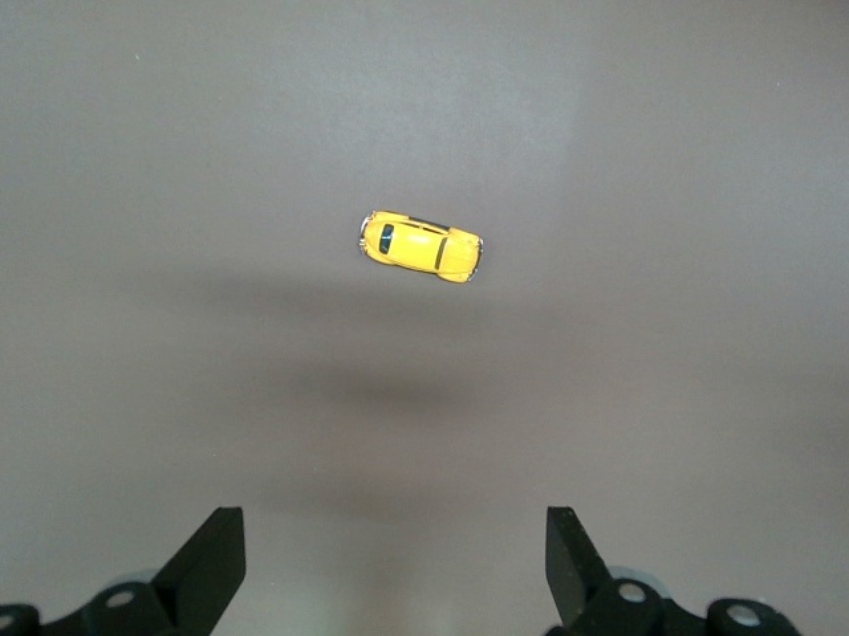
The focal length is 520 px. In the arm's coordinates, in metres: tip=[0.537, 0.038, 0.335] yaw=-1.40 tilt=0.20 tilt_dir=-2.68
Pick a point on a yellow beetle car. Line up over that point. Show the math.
Yellow beetle car: pixel (399, 239)
Going straight down, the gripper lands at: (396, 288)
Gap right in the image ≈ 0.005 m
Gap up in the image ≈ 0.052 m
Image right, in the arm's axes = (cos(yaw), sin(yaw)) = (cos(-1.40), sin(-1.40)) = (0.170, -0.985)
Image up, in the arm's axes = (-sin(yaw), cos(yaw)) = (0.985, 0.170)
Move = gap right × image right + gap up × image up = 0.005 × (0.170, -0.985) + 0.052 × (0.985, 0.170) = (0.052, 0.004) m
Target = tip + move = (0.537, 0.038) + (0.052, 0.004) = (0.589, 0.042) m
Length of the move = √(0.052² + 0.004²) = 0.052 m
Lined up already (within 0.02 m)? 0.052 ≥ 0.02, so no
